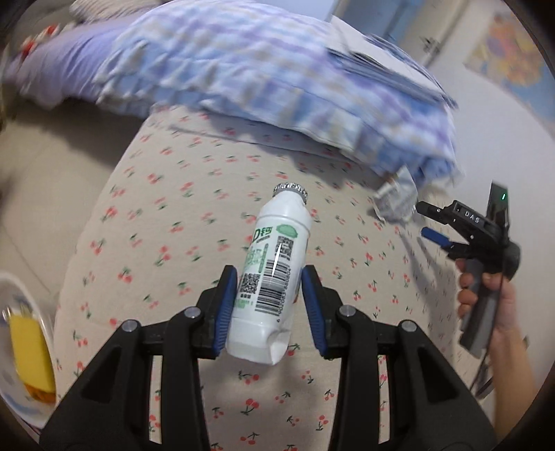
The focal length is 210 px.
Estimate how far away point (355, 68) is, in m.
0.23
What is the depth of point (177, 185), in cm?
21.0
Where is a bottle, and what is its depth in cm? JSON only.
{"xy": [261, 324], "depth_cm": 8.7}
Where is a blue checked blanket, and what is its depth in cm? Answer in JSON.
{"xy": [251, 60], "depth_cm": 23.1}
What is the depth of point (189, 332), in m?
0.06
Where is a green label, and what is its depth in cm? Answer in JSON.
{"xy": [284, 229], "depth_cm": 10.7}
